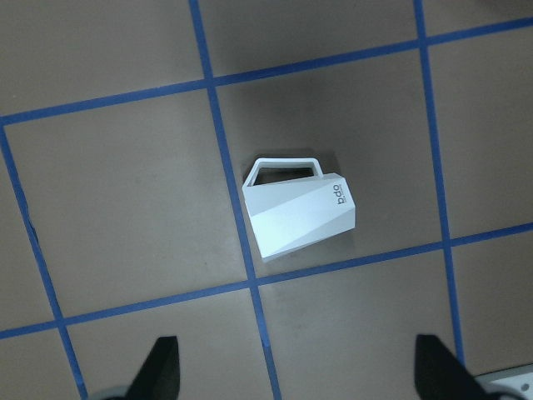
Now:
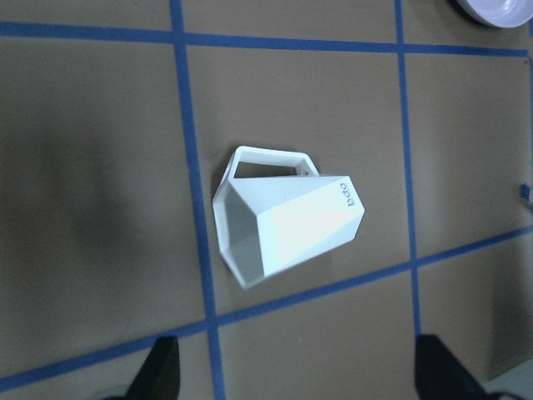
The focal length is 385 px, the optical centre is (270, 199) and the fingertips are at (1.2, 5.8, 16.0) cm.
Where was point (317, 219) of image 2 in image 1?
[306, 216]
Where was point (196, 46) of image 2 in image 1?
[224, 86]
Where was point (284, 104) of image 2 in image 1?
[299, 117]
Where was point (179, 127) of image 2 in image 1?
[216, 148]
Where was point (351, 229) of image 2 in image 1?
[344, 222]
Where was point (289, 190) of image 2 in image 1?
[285, 194]
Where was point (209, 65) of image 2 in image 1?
[234, 99]
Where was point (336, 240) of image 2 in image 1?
[328, 231]
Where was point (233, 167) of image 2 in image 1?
[251, 176]
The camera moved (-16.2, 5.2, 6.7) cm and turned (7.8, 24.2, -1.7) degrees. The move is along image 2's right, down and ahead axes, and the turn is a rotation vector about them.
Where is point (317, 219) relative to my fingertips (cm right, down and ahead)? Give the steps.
Match in image 1: (306, 216)
Lens distortion: small
Corrected for the turn = (306, 216) rotated by (-7.8, -24.2, 1.7) degrees = (136, 271)
Shift in x = 136 - 317 = -181 px
Pixels from centre = 136 - 270 = -134 px
Depth = (focal length * move right - pixels from centre * move ahead) / shift = (385 * (-16.2) - (-134) * 6.7) / (-181) = (-6237 - (-897.8)) / (-181) = -5339.2 / (-181) = 29.5 cm
Right of the camera = (x - centre x) * depth / focal length = (317 - 270) * 29.5 / 385 = 3.6 cm
Down from the camera = (y - centre y) * depth / focal length = (219 - 199) * 29.5 / 385 = 1.5 cm
From the fingertips = (right, down, depth) - fingertips = (3.6, 1.5, 29.5) - (1.2, 5.8, 16.0) = (2.4, -4.3, 13.5) cm
Between the fingers? no
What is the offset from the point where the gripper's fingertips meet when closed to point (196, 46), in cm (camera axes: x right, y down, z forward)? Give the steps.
Match in image 1: (224, 86)
Lens distortion: small
Corrected for the turn = (224, 86) rotated by (-7.8, -24.2, 1.7) degrees = (47, 125)
Shift in x = 47 - 196 = -149 px
Pixels from centre = 47 - 270 = -223 px
Depth = (focal length * move right - pixels from centre * move ahead) / shift = (385 * (-16.2) - (-223) * 6.7) / (-149) = (-6237 - (-1494.1)) / (-149) = -4742.9 / (-149) = 31.8 cm
Right of the camera = (x - centre x) * depth / focal length = (196 - 270) * 31.8 / 385 = -6.1 cm
Down from the camera = (y - centre y) * depth / focal length = (46 - 199) * 31.8 / 385 = -12.6 cm
From the fingertips = (right, down, depth) - fingertips = (-6.1, -12.6, 31.8) - (1.2, 5.8, 16.0) = (-7.3, -18.4, 15.8) cm
Between the fingers? no
